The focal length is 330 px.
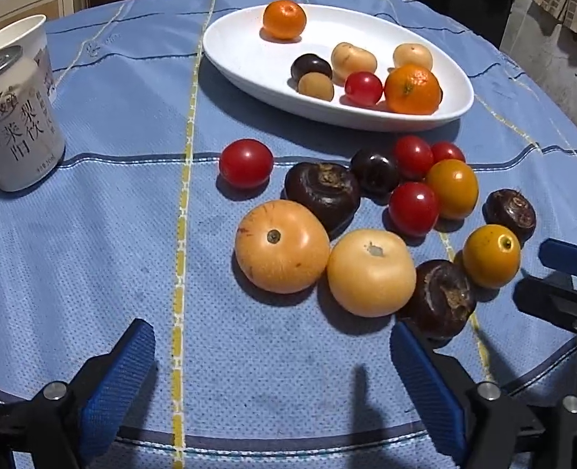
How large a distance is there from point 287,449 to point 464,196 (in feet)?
0.543

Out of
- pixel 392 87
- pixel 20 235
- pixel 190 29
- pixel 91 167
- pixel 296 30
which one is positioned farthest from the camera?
pixel 190 29

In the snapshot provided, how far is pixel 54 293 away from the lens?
13.9 centimetres

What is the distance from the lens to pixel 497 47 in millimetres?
1263

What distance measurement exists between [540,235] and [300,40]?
0.306 m

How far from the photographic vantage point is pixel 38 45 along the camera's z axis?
183 mm

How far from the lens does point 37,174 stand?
17.4 centimetres

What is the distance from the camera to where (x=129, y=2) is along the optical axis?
1.345 ft

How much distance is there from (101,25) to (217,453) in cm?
53.0

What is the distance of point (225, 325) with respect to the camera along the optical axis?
5.80 inches

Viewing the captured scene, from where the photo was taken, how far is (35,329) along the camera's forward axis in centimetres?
12.6

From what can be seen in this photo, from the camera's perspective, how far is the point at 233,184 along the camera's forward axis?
0.590 ft

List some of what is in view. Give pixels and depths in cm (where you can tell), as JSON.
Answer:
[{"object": "can", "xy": [11, 124], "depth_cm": 13.7}, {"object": "white oval dish", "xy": [460, 108]}, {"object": "blue striped cloth", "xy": [62, 258], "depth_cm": 15.2}]

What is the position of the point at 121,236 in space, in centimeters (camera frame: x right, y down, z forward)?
(-9.1, 0.1, 16.5)

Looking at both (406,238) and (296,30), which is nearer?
(406,238)

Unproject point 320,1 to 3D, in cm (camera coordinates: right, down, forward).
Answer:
(5.8, -38.5, 44.7)

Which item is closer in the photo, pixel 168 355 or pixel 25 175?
pixel 168 355

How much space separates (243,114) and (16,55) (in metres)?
0.171
